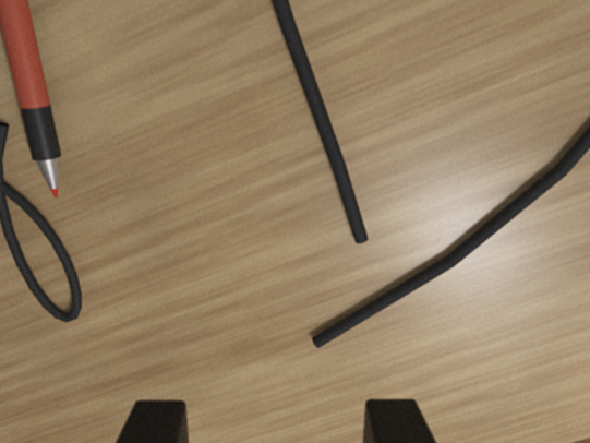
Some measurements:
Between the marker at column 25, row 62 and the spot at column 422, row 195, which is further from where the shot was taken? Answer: The spot at column 422, row 195
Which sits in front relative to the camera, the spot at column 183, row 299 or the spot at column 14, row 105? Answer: The spot at column 14, row 105
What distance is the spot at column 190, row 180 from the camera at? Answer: 10.0in
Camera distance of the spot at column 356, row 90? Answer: 9.5in
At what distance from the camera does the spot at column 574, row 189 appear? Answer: 10.2in
